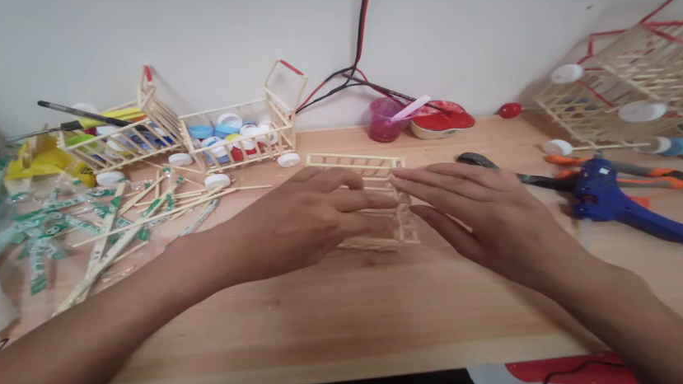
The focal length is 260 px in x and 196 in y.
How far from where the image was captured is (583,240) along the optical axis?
34.1 cm

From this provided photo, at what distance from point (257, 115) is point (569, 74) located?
426 millimetres

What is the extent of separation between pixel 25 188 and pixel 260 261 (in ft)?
1.25

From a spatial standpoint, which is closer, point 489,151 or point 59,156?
point 59,156

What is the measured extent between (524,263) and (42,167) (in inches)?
20.51

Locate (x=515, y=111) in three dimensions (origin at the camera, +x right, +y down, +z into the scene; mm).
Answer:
(278, -176, 465)

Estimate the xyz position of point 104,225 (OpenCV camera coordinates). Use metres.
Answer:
(-0.285, 0.057, 0.280)

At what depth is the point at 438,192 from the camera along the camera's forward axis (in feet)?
0.77

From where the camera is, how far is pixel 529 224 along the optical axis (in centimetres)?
21.0

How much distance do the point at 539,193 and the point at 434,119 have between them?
197mm

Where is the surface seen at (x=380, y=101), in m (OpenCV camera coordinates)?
(0.059, -0.182, 0.395)

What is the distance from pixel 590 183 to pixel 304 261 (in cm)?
36.2

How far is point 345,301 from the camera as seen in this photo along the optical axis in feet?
0.89

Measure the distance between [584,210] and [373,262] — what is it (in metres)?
0.25

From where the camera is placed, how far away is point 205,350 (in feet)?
0.75

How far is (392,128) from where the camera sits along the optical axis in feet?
1.31

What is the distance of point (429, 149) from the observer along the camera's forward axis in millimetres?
428

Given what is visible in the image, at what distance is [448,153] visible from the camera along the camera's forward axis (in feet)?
1.39

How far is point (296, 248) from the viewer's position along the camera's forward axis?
0.554ft
